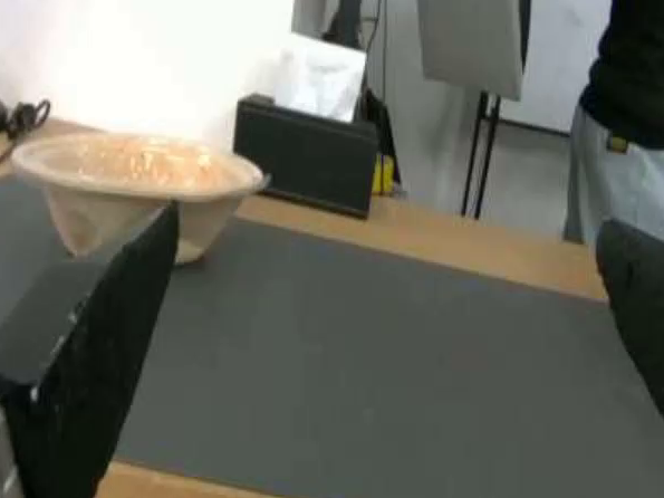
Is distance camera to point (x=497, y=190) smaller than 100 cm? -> no
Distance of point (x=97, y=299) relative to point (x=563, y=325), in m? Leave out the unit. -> 0.541
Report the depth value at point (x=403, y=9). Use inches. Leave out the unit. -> 116.1
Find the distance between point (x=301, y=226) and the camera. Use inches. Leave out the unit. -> 26.4
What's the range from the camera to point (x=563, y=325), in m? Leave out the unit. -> 0.555
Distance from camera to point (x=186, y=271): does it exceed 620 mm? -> no
